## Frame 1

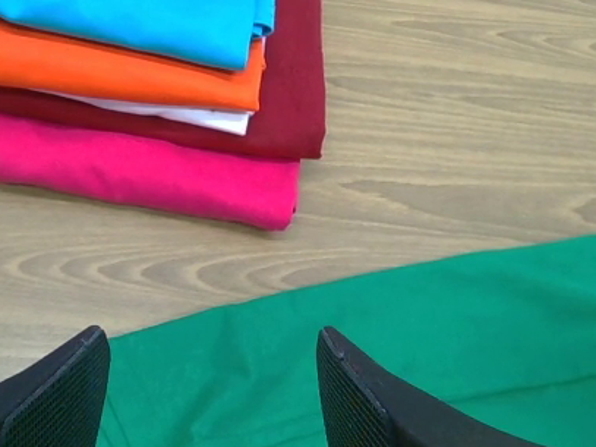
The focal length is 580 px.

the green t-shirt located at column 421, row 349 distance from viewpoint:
383 mm
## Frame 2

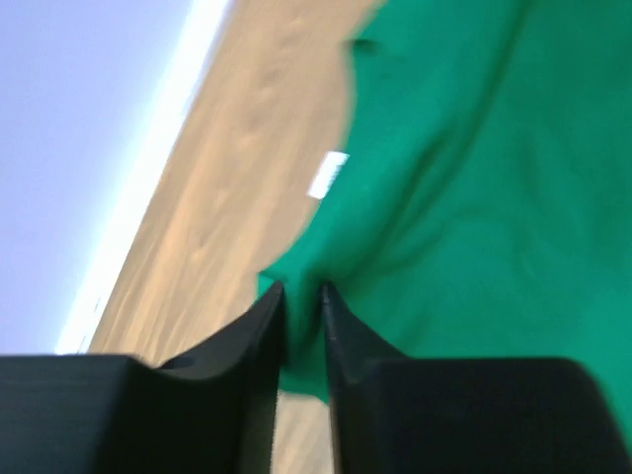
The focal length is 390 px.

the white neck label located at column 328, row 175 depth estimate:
248 mm
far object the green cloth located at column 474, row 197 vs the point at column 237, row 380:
the green cloth located at column 474, row 197
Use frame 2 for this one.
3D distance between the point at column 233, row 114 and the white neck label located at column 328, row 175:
92 mm
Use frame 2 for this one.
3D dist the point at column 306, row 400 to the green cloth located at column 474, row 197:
155 mm
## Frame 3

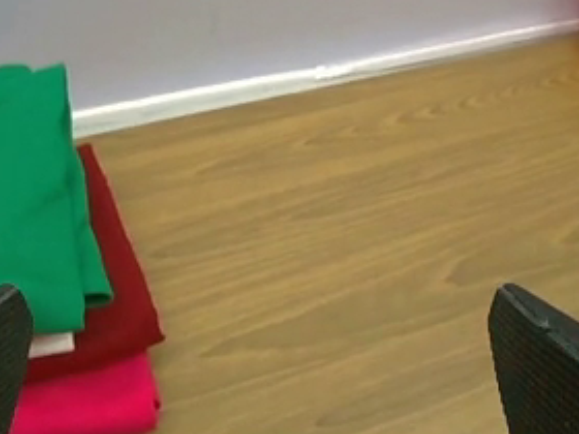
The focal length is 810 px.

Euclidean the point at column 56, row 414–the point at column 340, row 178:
300 mm
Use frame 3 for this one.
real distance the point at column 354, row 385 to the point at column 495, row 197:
222 mm
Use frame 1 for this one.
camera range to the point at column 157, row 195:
362 mm
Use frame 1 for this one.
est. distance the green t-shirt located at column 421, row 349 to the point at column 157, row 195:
199 mm
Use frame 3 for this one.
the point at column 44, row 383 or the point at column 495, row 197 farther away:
the point at column 495, row 197
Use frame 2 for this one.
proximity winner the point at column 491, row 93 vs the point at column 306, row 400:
the point at column 491, row 93
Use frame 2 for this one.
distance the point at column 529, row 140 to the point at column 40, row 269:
343 mm
